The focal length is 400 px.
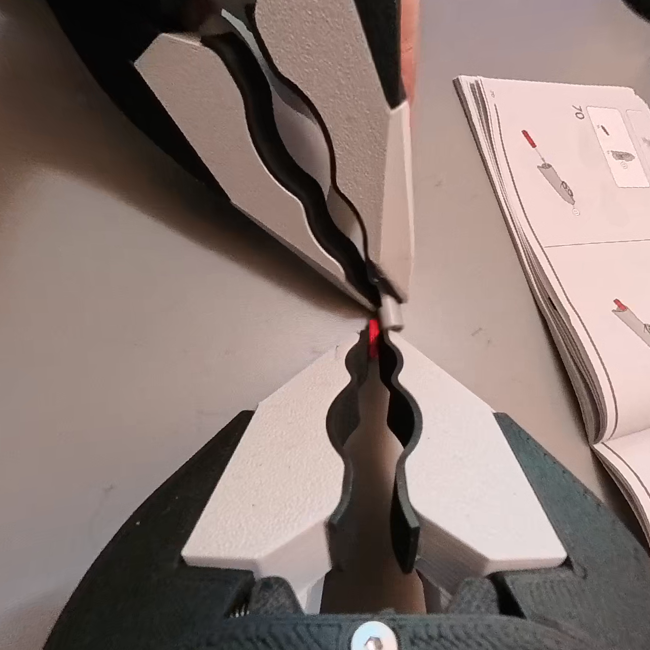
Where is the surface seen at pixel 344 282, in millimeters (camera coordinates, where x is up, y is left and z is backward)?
(13, -9, -145)

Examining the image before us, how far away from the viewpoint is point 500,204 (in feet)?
0.632

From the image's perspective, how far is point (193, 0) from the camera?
12.7cm

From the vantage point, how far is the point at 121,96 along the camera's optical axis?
0.441 ft

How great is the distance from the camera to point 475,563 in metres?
0.056

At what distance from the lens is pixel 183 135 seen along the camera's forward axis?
0.134 metres

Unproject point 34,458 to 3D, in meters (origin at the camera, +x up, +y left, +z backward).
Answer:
(-0.042, 0.085, -0.126)

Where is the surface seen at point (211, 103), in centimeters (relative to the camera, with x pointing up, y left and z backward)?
(6.0, 3.0, -12.6)

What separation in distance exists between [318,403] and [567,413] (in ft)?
0.407

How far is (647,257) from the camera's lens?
0.605 ft

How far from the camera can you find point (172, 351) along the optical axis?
0.474ft

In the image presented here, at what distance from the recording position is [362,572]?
0.123 m

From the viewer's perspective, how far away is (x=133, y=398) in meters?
0.137
